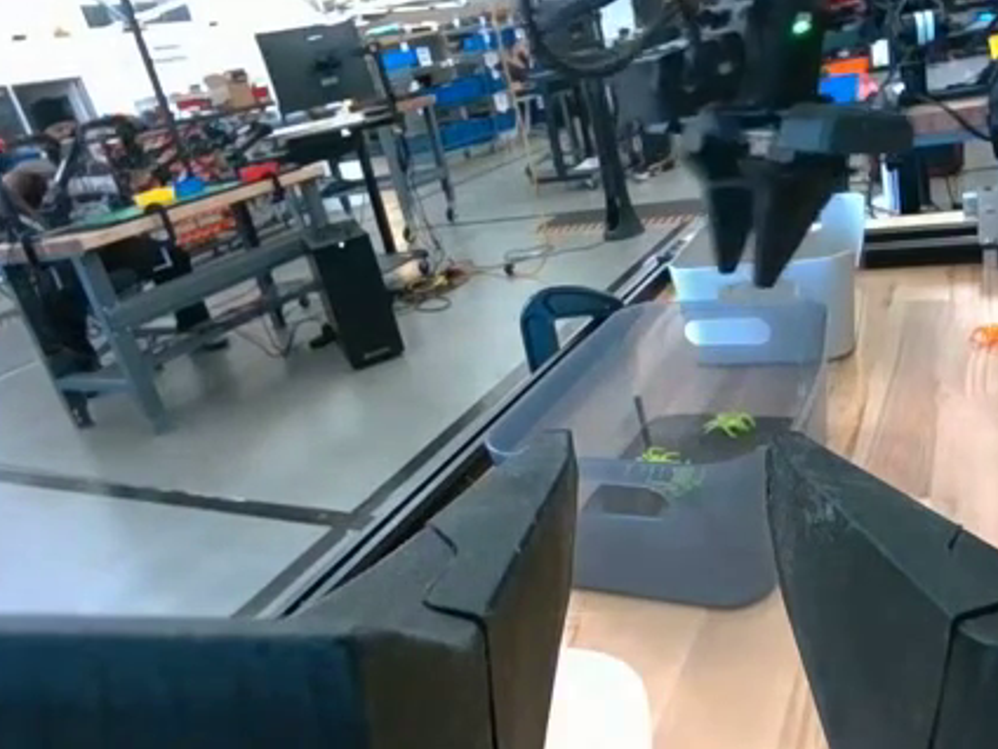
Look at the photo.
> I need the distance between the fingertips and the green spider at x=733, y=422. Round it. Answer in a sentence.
The green spider at x=733, y=422 is located 39 centimetres from the end effector's fingertips.
